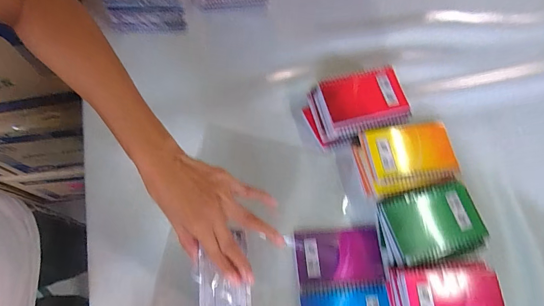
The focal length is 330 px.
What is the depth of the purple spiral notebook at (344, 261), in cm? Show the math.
Edges: (295, 260), (380, 252)
Actual size ~ 13.0 cm
Size in pixels = sqrt((380 - 295)**2 + (260 - 252)**2) = 85 px
Distance = focal length * actual size / size in pixels = 330 * 13.0 / 85 = 50.5 cm
